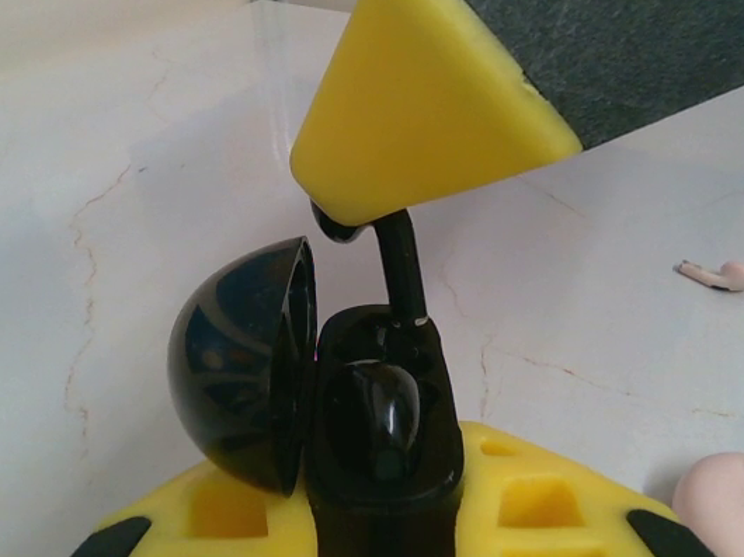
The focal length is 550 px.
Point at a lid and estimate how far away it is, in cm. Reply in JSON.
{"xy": [243, 341], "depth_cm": 6.7}
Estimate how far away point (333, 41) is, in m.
0.582
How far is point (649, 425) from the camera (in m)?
0.206
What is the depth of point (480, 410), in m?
0.211
